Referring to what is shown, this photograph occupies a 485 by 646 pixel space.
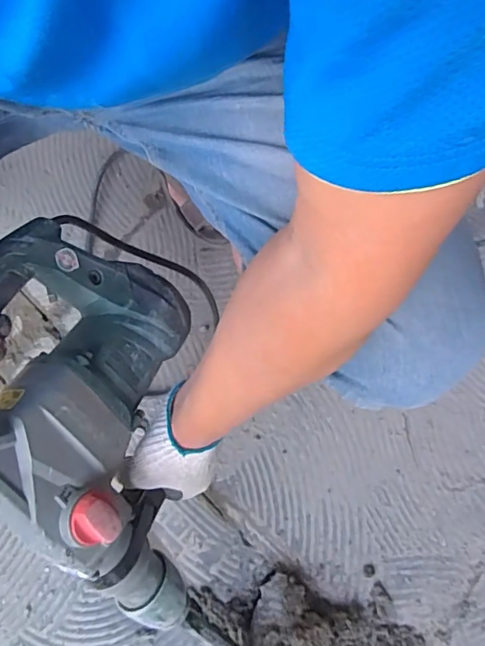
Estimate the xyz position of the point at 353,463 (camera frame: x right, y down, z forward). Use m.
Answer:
(0.132, 0.170, 0.690)

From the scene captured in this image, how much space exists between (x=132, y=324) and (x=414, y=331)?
0.236 m

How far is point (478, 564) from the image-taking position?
2.215ft

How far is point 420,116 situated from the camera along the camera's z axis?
0.177 meters

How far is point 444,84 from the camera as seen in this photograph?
6.56 inches

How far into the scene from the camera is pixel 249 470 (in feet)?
2.234

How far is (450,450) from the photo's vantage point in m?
0.701

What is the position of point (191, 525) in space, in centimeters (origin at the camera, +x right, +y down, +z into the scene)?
(-6.5, 24.2, 66.1)

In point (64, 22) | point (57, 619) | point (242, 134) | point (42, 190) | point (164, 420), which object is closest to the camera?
point (64, 22)

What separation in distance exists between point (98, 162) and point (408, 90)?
0.653m

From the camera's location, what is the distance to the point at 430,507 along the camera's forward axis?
686 mm

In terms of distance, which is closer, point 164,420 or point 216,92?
point 216,92

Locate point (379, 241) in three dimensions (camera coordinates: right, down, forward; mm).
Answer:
(58, -36, 236)

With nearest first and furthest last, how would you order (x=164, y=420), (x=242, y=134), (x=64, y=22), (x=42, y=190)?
(x=64, y=22), (x=242, y=134), (x=164, y=420), (x=42, y=190)

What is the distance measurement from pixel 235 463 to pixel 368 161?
538mm

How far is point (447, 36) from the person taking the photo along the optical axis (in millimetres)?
153

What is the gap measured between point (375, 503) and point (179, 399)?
0.346 meters

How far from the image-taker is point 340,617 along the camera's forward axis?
0.638 meters

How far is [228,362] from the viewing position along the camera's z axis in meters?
0.364

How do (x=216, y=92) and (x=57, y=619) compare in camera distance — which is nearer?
(x=216, y=92)

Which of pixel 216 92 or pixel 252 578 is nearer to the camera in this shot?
pixel 216 92

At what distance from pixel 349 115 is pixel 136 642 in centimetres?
64.2

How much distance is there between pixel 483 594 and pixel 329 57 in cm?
68.1
